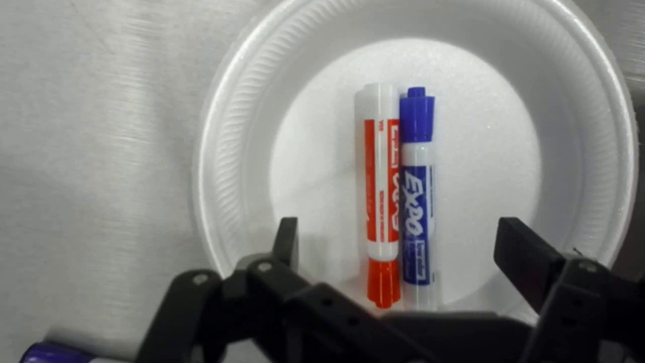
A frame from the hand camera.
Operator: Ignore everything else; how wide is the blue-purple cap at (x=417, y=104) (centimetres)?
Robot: The width of the blue-purple cap at (x=417, y=104) is 1.7 cm.
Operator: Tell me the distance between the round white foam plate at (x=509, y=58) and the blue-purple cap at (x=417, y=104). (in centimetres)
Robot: A string stretched from the round white foam plate at (x=509, y=58) to the blue-purple cap at (x=417, y=104) would measure 5.9 cm.
